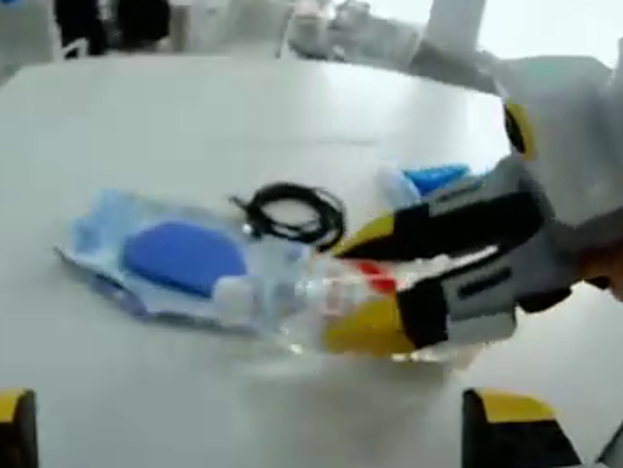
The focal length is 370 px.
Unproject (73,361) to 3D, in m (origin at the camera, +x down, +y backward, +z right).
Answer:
(0.091, -0.212, -0.163)

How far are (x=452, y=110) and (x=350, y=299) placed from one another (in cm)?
102.6

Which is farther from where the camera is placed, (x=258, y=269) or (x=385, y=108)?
(x=385, y=108)

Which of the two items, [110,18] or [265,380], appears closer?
[265,380]

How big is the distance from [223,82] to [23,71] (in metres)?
0.543

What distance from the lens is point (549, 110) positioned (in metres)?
0.112

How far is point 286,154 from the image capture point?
0.533 meters

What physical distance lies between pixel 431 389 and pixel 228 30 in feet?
7.236

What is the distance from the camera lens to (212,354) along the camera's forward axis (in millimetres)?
254

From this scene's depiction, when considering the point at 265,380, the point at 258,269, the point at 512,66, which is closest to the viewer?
the point at 512,66

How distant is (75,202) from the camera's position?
0.344m

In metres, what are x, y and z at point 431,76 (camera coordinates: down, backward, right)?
(-1.100, -2.421, 0.892)

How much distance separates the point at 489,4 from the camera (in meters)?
2.236

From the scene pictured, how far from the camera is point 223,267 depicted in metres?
0.310

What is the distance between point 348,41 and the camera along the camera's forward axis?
272.5 cm

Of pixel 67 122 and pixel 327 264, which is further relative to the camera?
pixel 67 122

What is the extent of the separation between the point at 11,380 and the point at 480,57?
3.106 metres

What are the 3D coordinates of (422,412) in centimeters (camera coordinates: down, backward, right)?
(13.3, -25.4, 8.9)

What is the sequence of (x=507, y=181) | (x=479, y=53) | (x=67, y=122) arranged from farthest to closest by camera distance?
(x=479, y=53), (x=67, y=122), (x=507, y=181)

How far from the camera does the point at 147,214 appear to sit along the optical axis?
33.7cm

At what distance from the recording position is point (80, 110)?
21.02 inches

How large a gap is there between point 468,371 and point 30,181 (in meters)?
0.512

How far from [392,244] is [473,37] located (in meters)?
2.994
